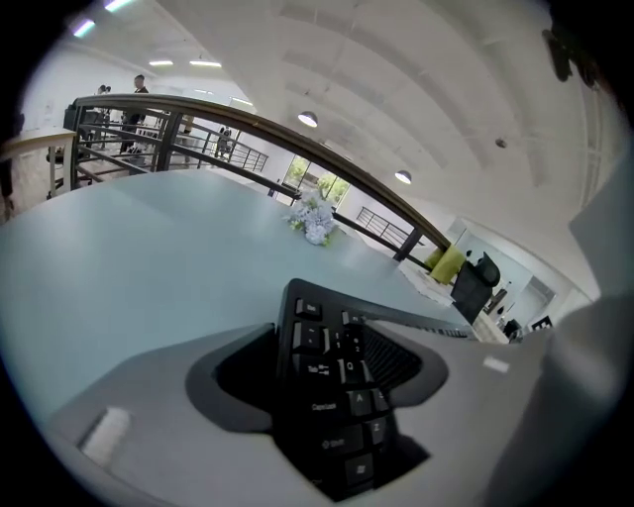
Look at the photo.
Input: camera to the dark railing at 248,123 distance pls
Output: Roughly 450 mm
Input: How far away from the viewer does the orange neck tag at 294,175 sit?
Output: Orange neck tag not found
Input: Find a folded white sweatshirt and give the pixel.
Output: Not in the image
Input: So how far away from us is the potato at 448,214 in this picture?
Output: Not in the image
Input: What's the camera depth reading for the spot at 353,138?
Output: Roughly 4723 mm
